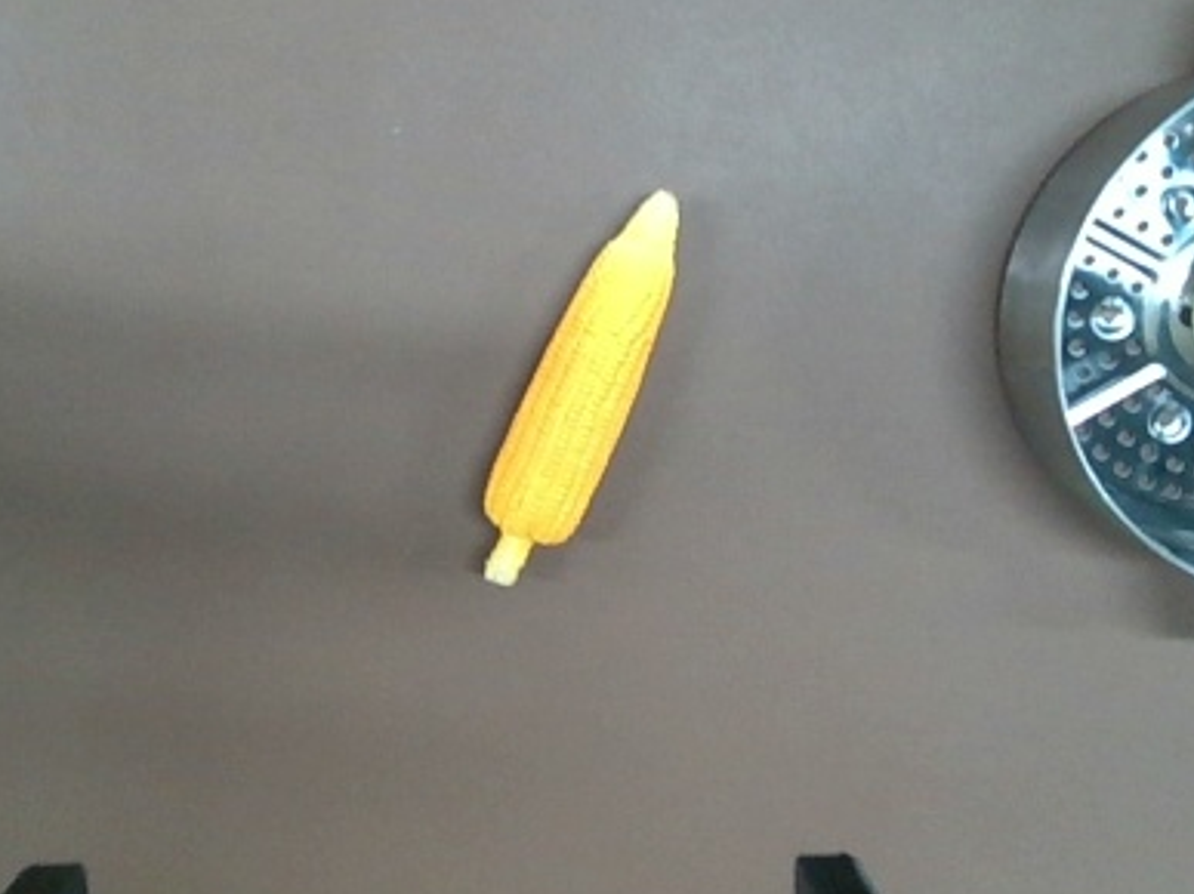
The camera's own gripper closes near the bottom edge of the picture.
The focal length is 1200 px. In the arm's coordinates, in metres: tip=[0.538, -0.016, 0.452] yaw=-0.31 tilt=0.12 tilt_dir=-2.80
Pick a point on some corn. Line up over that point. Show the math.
Corn: pixel (584, 389)
Spot straight below the gripper: (576, 404)
Offset right in the image ≈ 0.004 m
Offset up in the image ≈ 0.008 m
Image right, in the arm's axes = (cos(yaw), sin(yaw)) = (cos(-0.31), sin(-0.31)) = (0.952, -0.305)
Image up, in the arm's axes = (-sin(yaw), cos(yaw)) = (0.305, 0.952)
Move = offset right * image right + offset up * image up = 0.004 * (0.952, -0.305) + 0.008 * (0.305, 0.952) = (0.006, 0.006) m
Target = tip + move = (0.538, -0.016) + (0.006, 0.006) = (0.544, -0.010) m
Length of the move = sqrt(0.006^2 + 0.006^2) = 0.008 m
Lined up already (within 0.02 m)? 0.008 < 0.02, so yes
